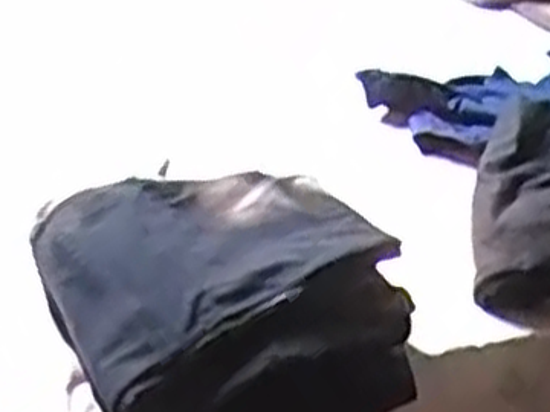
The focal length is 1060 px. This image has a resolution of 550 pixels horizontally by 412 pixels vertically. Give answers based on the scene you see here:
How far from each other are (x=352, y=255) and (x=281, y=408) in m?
0.12

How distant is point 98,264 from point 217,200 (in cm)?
11.5

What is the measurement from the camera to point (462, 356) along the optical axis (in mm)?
777

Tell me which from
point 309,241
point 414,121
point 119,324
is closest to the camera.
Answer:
point 119,324

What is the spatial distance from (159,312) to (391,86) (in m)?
0.52

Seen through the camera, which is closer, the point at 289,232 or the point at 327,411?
the point at 327,411

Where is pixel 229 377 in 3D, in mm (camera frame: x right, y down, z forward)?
(-28, 107, 664)

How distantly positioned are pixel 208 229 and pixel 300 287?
94 millimetres

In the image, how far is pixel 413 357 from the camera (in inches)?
30.16

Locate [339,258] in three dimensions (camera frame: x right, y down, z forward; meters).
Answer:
(0.046, 0.037, 0.743)

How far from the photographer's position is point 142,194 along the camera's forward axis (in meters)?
0.79

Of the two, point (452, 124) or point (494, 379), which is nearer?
point (494, 379)

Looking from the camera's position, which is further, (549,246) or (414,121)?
(414,121)

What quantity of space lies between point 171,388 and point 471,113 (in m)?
0.59

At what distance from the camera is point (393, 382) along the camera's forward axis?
0.72 meters

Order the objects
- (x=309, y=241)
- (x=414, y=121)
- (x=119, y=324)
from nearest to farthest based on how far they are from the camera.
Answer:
(x=119, y=324)
(x=309, y=241)
(x=414, y=121)

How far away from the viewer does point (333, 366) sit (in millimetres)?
693

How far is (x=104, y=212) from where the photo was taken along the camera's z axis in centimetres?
77.1

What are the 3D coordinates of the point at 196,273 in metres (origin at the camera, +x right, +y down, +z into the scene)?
(-0.054, 0.047, 0.733)

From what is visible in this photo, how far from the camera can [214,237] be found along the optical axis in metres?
0.77

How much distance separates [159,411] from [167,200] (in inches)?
7.62

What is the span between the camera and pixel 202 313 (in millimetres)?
692

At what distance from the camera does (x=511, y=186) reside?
0.91m
